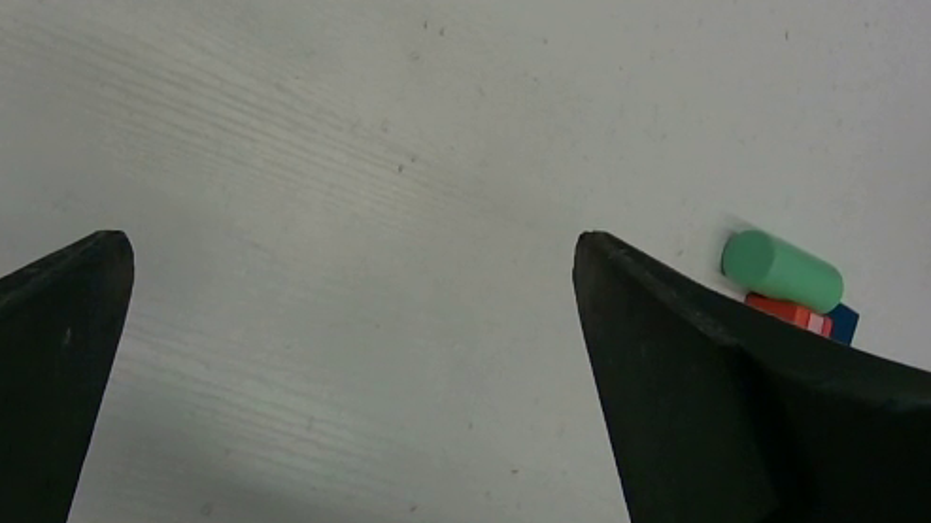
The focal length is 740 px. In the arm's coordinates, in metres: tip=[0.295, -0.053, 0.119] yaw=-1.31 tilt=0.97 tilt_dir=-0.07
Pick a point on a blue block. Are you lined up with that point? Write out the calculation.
Blue block: pixel (841, 316)
Where the gripper would land if lowered vertically: (208, 246)
Gap right in the image ≈ 0.347 m
Gap up in the image ≈ -0.048 m
Image right, in the arm's axes = (cos(yaw), sin(yaw)) = (cos(-1.31), sin(-1.31)) = (0.258, -0.966)
Image up, in the arm's axes = (-sin(yaw), cos(yaw)) = (0.966, 0.258)
Move = gap right × image right + gap up × image up = 0.347 × (0.258, -0.966) + (-0.048) × (0.966, 0.258) = (0.043, -0.348) m
New position = tip + move = (0.295, -0.053) + (0.043, -0.348) = (0.338, -0.401) m
Length of the move = √(0.043² + (-0.348)²) = 0.351 m
Lined up (within 0.02 m)? 0.351 ≥ 0.02, so no
